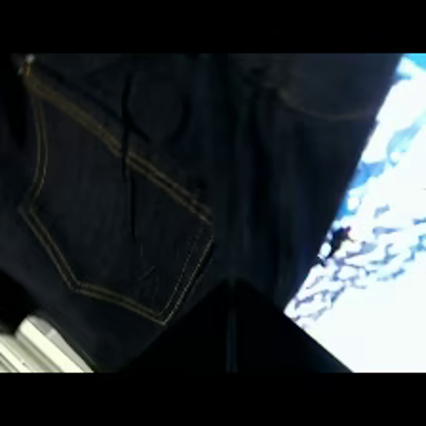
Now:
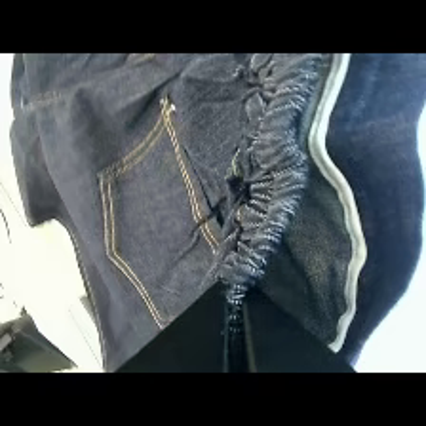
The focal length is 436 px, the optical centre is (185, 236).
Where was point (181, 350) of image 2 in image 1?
on the gripper
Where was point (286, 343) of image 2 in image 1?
on the gripper
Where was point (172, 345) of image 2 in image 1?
on the gripper
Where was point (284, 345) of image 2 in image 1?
on the gripper
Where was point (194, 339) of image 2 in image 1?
on the gripper
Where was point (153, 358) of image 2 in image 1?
on the gripper
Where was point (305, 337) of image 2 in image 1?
on the gripper
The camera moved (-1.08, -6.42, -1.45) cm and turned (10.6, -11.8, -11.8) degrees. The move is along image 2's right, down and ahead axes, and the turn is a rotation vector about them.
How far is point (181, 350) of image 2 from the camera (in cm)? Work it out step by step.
In image 1: it moves with the camera, so can't triangulate
Depth ≈ 10.7 cm
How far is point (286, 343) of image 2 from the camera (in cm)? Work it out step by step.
In image 1: it moves with the camera, so can't triangulate
Depth ≈ 11.0 cm
